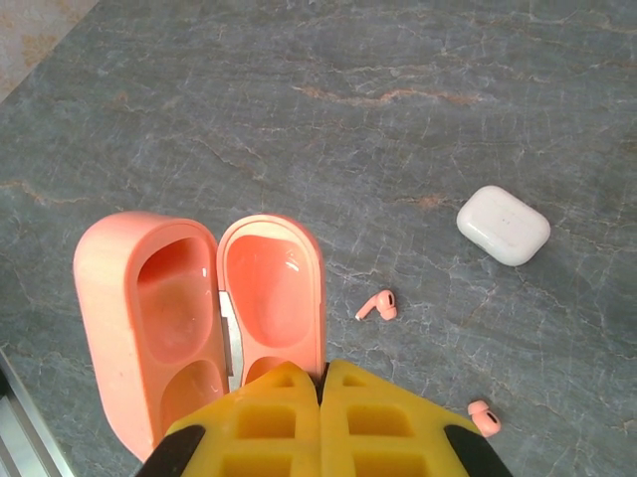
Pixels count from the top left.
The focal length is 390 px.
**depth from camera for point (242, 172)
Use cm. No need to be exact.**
Roughly 37 centimetres

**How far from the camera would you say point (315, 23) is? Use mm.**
Roughly 414 millimetres

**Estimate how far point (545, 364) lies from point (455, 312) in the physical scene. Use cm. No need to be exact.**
Roughly 7 centimetres

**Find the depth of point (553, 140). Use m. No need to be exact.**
Roughly 0.31 metres

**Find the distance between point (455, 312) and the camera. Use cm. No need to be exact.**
Roughly 28 centimetres

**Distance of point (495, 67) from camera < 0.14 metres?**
No

